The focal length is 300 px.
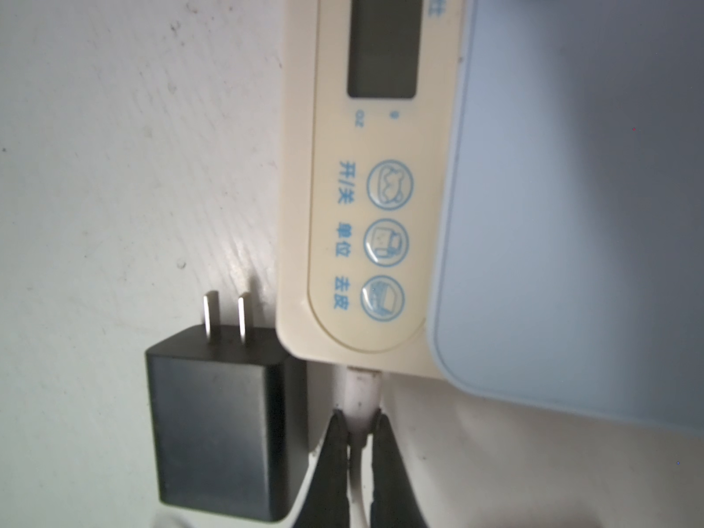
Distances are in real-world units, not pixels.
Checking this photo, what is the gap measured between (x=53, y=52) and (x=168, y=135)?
0.054 m

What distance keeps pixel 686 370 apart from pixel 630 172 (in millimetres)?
42

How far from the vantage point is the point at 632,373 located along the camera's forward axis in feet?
0.211

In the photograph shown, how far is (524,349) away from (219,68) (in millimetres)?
122

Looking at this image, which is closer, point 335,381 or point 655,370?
point 655,370

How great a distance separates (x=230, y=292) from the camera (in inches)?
4.49

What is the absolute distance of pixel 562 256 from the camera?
0.064 metres

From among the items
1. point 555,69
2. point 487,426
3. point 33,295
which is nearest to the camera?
point 555,69

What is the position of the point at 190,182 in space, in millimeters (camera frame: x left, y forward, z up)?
(59, 110, 28)

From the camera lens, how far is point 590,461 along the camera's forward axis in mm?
101

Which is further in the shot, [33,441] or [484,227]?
[33,441]

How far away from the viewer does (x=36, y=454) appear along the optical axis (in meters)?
0.145

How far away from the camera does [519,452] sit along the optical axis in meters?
0.105

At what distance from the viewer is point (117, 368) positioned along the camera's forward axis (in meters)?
0.128

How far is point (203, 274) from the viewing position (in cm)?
11.5

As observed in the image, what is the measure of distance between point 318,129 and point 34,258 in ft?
0.456

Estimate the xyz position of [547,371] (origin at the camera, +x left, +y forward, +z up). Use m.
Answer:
(-0.045, 0.067, -0.023)

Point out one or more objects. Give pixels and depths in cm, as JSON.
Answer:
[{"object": "electronic scale", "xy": [528, 206], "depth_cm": 6.4}, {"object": "black adapter", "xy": [225, 425], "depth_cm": 9.3}]
